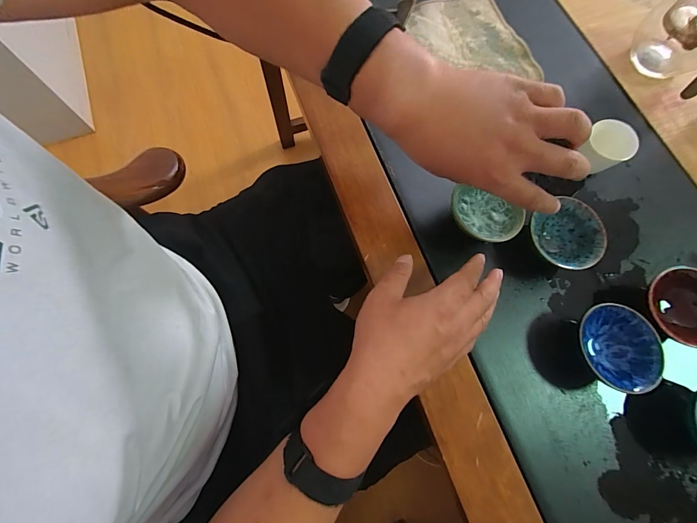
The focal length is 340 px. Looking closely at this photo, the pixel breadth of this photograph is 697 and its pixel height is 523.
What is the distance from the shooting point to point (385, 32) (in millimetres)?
241

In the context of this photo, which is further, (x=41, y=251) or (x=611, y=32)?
(x=611, y=32)

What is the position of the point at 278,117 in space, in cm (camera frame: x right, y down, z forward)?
(-24.5, -50.2, 118.0)

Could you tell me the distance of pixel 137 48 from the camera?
3.541ft

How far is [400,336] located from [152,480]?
10.08 inches

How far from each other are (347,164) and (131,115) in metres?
1.194

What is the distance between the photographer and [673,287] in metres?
0.371

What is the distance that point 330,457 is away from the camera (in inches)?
10.01

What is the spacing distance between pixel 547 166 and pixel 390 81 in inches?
5.61

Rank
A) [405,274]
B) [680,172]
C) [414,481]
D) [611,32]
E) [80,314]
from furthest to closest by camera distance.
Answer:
[414,481]
[611,32]
[680,172]
[405,274]
[80,314]

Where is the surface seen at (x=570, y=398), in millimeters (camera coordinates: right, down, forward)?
(233, 143, 354)

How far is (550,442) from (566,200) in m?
0.261

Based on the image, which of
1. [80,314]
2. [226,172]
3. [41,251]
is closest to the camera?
[41,251]

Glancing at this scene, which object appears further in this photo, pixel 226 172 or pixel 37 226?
pixel 226 172

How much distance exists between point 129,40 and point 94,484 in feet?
4.259

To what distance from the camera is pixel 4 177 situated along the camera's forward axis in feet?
0.653

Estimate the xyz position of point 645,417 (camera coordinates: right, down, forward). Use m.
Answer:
(0.321, 0.168, 0.364)

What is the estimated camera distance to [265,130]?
1246 millimetres

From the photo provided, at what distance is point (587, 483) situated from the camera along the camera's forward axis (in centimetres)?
32.7

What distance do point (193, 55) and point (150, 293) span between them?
1.269 m

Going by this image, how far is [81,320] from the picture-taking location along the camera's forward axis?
0.234 meters

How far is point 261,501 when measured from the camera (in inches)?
10.44

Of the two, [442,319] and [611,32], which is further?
[611,32]
